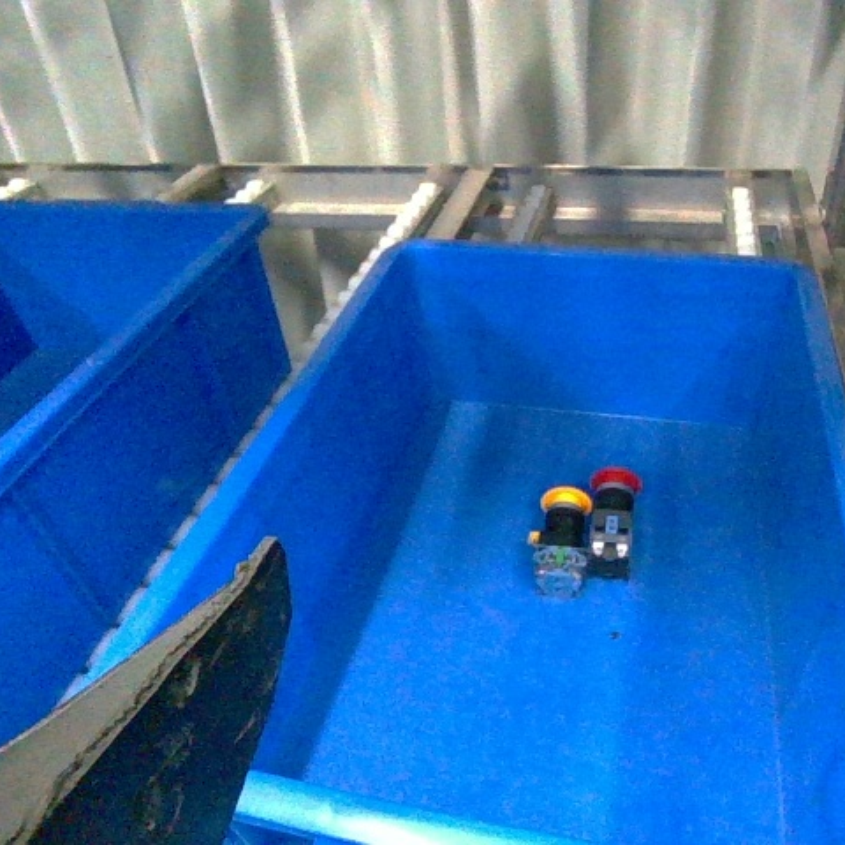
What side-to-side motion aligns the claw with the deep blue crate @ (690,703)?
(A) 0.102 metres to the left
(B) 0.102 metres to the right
(B) 0.102 metres to the right
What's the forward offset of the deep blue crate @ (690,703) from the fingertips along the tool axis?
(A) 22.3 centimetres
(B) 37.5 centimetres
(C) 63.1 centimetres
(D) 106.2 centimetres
(A) 22.3 centimetres
